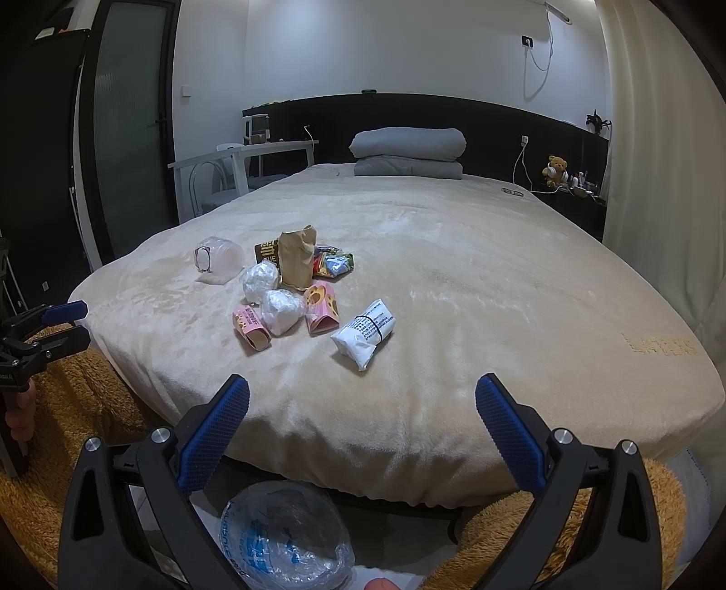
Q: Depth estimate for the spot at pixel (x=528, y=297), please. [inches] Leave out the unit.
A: 15.3
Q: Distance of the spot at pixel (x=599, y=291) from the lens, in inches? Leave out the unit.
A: 15.8
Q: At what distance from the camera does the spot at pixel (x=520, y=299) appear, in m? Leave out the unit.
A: 0.386
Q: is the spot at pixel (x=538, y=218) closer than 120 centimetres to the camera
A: yes
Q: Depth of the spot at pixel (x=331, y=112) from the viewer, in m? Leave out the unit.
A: 1.750
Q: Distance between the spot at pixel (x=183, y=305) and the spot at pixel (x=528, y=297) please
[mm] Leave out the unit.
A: 554
